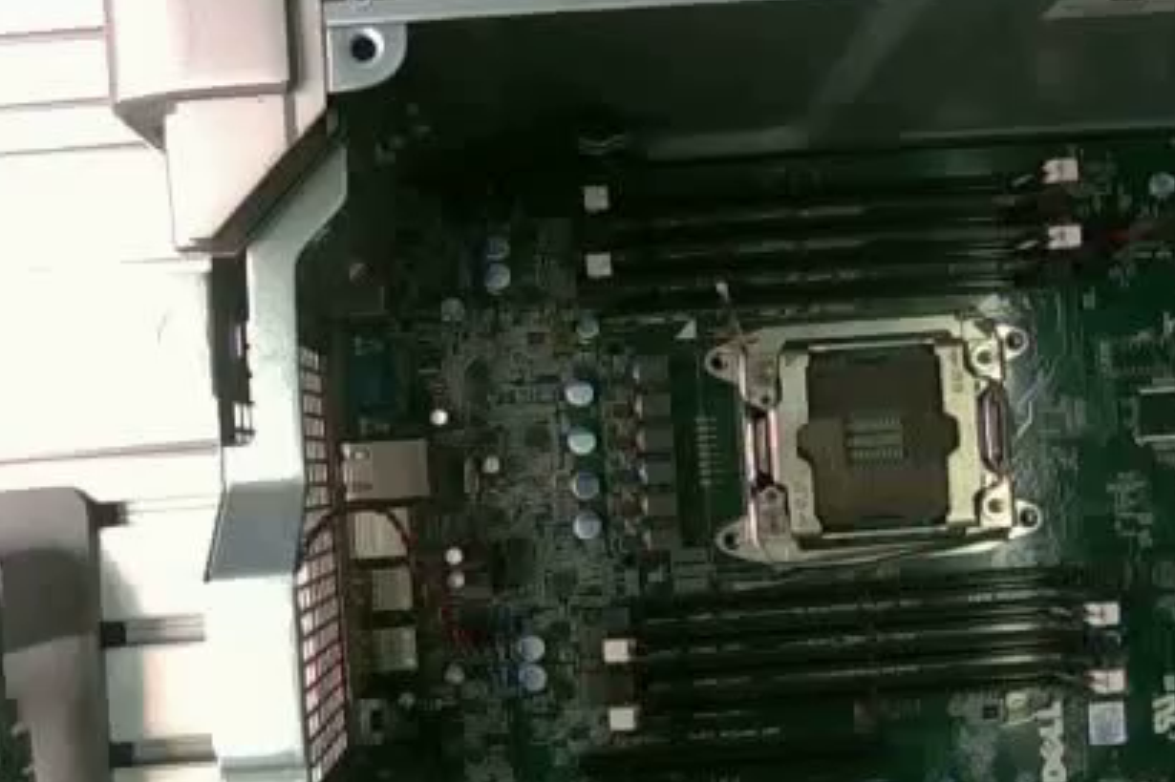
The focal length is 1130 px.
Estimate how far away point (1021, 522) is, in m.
0.354
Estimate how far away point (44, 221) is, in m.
0.373
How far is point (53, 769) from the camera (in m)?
0.363
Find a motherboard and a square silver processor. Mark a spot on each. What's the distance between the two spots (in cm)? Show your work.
Motherboard: at (829, 517), depth ≈ 35.2 cm
Square silver processor: at (875, 416), depth ≈ 35.2 cm
Gap across the image ≈ 3.4 cm
Depth gap = 35.2 − 35.2 = 0.0 cm
Distance = √(gap across the image² + depth gap²) = √(3.4² + 0.0²) = 3.4 cm
